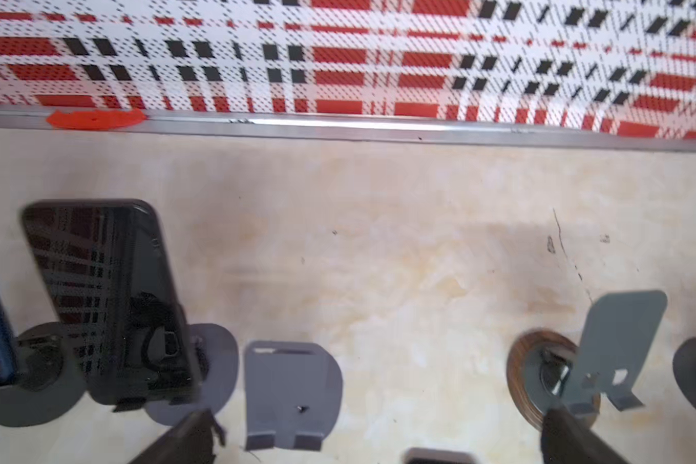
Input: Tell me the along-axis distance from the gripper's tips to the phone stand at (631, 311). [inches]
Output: About 5.6 in, forward only.
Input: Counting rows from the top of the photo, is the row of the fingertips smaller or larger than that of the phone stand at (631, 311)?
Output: The row number is larger for the fingertips.
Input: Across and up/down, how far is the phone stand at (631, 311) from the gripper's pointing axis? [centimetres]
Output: Shift 19.3 cm to the right and 7.8 cm down.
